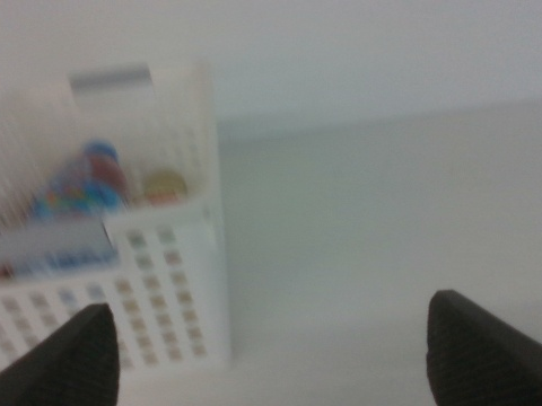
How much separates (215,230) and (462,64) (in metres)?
0.47

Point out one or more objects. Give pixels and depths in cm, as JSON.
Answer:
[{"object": "blue-capped bottle", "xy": [80, 185], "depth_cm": 36.9}]

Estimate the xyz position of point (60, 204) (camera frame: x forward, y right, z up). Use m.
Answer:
(0.361, -0.149, -0.001)

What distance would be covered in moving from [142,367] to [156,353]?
0.78 inches

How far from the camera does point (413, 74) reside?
2.032ft

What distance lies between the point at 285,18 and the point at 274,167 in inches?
6.59

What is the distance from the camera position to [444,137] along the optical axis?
22.99 inches

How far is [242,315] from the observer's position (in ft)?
1.25

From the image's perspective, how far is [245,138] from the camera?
0.65 metres

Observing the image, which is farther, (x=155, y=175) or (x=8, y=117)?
(x=155, y=175)

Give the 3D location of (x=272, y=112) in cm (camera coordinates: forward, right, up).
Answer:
(63.6, 0.2, 11.3)

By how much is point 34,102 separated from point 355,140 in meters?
0.35

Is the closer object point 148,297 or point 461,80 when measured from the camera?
point 148,297

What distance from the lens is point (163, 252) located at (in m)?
0.25

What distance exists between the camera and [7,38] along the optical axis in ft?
1.87

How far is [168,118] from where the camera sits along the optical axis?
19.10 inches

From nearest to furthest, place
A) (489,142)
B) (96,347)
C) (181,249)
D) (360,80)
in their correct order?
1. (96,347)
2. (181,249)
3. (489,142)
4. (360,80)

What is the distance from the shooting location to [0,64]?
58.6cm
